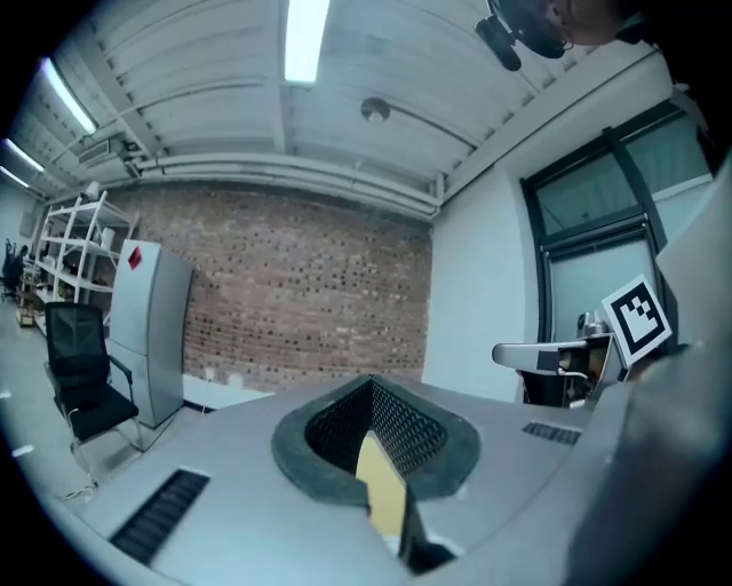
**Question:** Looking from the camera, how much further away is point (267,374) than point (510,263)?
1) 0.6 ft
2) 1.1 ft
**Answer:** 2)

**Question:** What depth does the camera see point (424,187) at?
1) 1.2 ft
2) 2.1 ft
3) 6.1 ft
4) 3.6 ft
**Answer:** 3)

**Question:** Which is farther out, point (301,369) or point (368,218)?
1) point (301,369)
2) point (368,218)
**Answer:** 2)

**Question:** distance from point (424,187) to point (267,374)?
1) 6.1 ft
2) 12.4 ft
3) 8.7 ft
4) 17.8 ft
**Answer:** 3)

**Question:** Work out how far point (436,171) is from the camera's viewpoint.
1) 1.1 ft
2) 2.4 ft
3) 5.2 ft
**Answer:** 3)

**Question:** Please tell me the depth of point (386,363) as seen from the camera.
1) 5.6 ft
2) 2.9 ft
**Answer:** 1)

